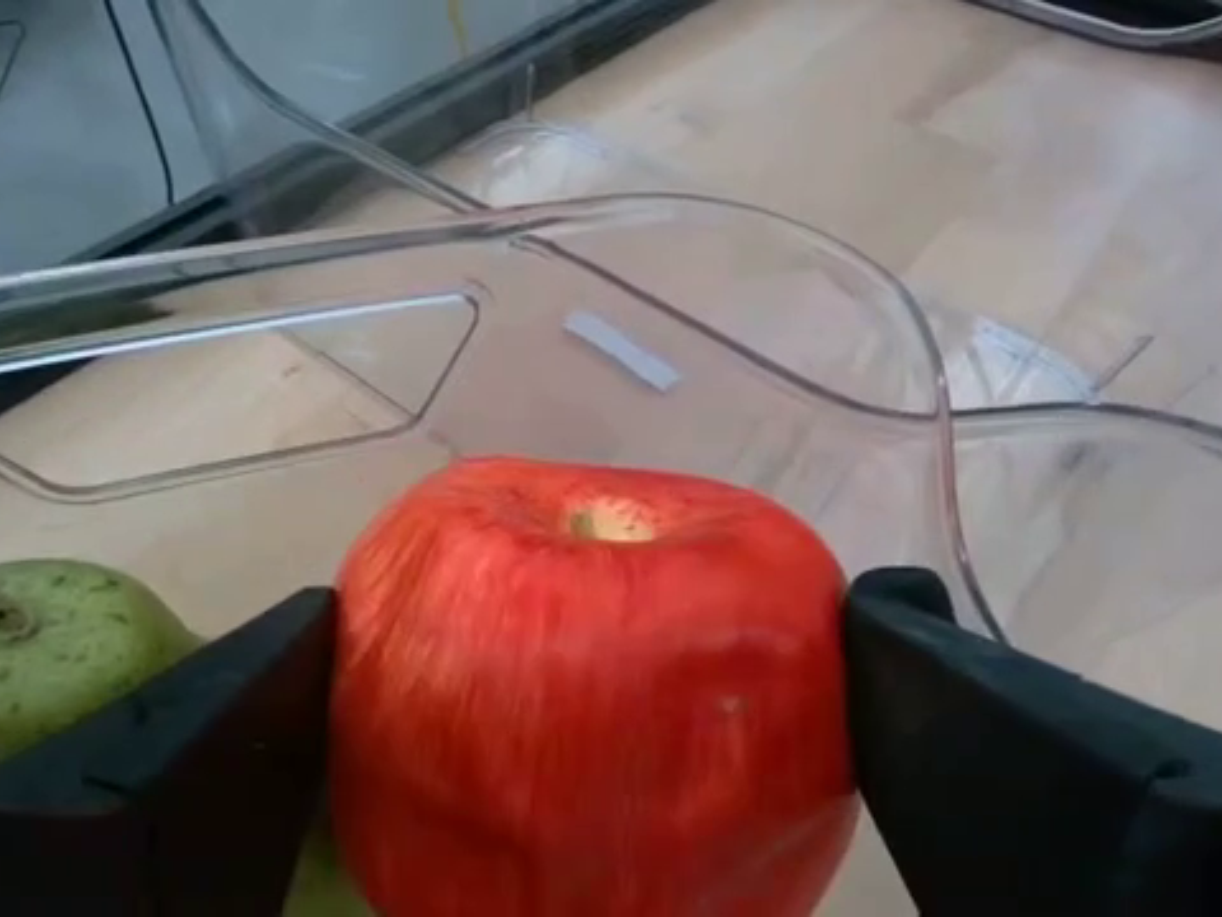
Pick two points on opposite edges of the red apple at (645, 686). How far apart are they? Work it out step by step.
True span ≈ 5.7 cm
Endpoints: (332, 686), (843, 686)
Apparent span = 843 - 332 = 511 px
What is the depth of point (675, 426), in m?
0.228
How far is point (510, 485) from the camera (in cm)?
11.1
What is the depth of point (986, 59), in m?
0.363
